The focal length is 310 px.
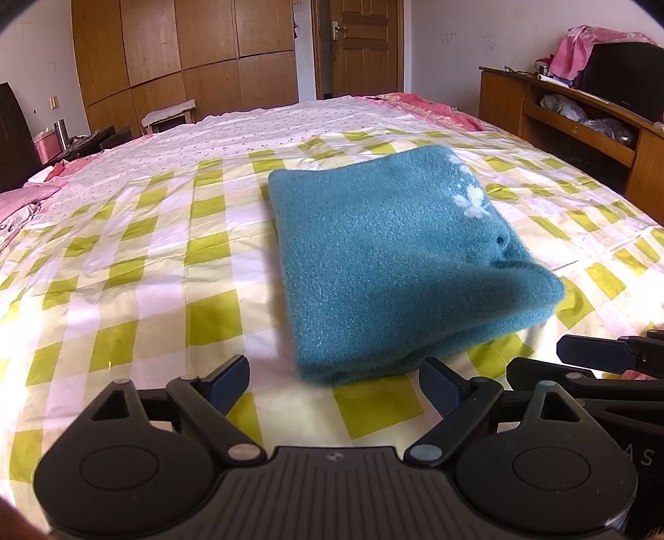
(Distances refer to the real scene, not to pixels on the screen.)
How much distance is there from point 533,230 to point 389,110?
77.6 cm

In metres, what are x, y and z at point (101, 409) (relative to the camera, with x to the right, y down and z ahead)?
(-0.067, 0.035, 0.065)

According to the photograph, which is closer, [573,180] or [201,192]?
[201,192]

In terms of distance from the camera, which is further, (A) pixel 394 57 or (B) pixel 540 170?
(A) pixel 394 57

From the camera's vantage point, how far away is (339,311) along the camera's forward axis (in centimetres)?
22.9

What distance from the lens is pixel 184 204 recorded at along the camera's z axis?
1.364 feet

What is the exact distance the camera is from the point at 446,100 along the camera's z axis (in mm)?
2167

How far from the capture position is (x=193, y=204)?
41.2cm

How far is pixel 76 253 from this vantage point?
33.1cm

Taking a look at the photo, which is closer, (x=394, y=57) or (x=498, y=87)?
(x=498, y=87)

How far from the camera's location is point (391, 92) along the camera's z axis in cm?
255.5

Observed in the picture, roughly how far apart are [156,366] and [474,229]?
306mm

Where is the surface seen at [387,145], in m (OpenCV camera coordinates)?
(0.105, -0.283, 0.557)

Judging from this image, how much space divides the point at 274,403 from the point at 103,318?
20.4cm

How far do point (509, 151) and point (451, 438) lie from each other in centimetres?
75.9

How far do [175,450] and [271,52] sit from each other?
237.9 centimetres

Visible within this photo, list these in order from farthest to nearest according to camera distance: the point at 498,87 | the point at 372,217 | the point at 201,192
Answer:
the point at 498,87 → the point at 201,192 → the point at 372,217

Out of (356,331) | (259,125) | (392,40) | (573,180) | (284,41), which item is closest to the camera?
(356,331)

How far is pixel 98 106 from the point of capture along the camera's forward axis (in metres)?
1.448

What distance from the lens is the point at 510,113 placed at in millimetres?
1162

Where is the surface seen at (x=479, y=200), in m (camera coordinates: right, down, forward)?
(0.161, -0.099, 0.306)

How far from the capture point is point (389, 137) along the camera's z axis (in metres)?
0.600

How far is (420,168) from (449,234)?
12.4 cm
